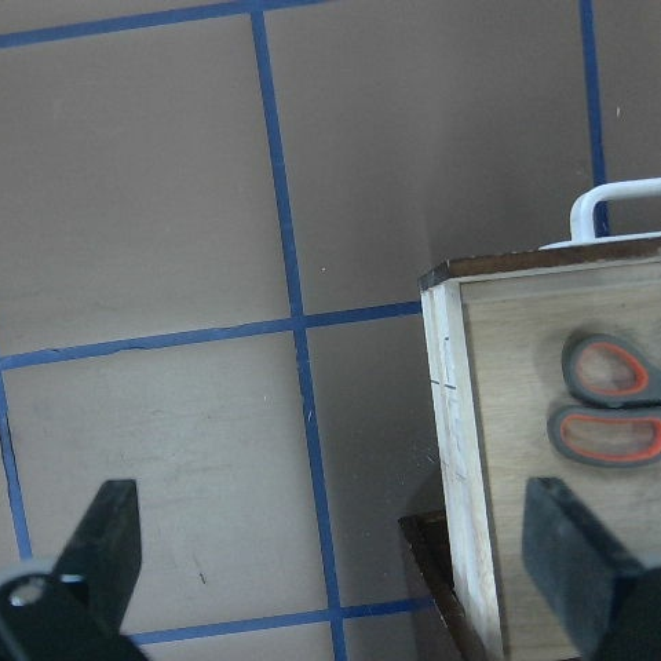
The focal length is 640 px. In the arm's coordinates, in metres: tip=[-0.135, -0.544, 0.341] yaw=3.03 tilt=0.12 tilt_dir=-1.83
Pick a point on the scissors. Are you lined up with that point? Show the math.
Scissors: at (649, 406)
Going straight down, the gripper lands at: (302, 342)
Error right in the picture ≈ 0.206 m
Error up in the picture ≈ -0.029 m
Picture right, in the arm's axes = (cos(yaw), sin(yaw)) = (cos(3.03), sin(3.03)) = (-0.994, 0.111)
Picture up, in the arm's axes = (-sin(yaw), cos(yaw)) = (-0.111, -0.994)
Move = error right · picture right + error up · picture up = 0.206 · (-0.994, 0.111) + (-0.029) · (-0.111, -0.994) = (-0.202, 0.052) m
New position = tip + move = (-0.135, -0.544) + (-0.202, 0.052) = (-0.337, -0.492) m
Distance to move = √((-0.202)² + 0.052²) = 0.209 m
Lined up (within 0.02 m)? 0.209 ≥ 0.02, so no
